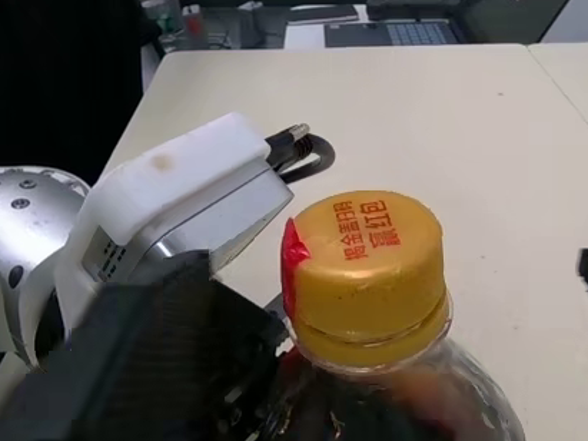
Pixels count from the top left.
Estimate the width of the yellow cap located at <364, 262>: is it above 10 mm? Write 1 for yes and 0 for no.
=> 1
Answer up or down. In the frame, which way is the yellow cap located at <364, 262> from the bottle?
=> up
